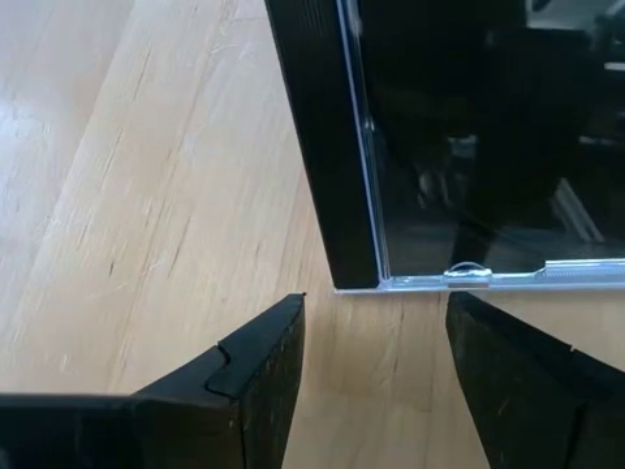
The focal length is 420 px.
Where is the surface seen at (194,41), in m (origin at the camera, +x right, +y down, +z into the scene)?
(-0.046, -0.075, 0.165)

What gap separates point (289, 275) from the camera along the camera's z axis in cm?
12.2

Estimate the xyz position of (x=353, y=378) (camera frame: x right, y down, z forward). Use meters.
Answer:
(0.011, 0.037, 0.108)

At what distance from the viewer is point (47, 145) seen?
0.17 meters

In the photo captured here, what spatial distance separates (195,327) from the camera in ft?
0.41

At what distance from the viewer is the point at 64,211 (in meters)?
0.15

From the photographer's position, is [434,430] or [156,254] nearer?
[434,430]

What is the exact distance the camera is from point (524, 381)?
2.64 inches

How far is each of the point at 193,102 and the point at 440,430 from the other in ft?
0.43

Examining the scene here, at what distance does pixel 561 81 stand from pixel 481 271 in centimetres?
4.8

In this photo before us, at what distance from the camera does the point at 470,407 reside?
0.09 meters

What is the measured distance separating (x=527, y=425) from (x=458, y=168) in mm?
52

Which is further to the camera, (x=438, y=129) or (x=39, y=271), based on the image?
(x=39, y=271)

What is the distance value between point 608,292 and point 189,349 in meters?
0.11

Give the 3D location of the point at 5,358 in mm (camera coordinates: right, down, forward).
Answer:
(-101, 41, 140)

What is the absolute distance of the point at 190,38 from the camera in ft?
0.55

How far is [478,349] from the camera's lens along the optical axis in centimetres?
8.4

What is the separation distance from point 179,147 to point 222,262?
0.05 m

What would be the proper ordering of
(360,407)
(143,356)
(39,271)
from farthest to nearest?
(39,271)
(143,356)
(360,407)

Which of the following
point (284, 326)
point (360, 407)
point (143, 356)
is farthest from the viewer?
point (143, 356)

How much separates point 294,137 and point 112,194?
2.70 inches

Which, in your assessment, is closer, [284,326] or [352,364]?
[284,326]

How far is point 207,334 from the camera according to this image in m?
0.12
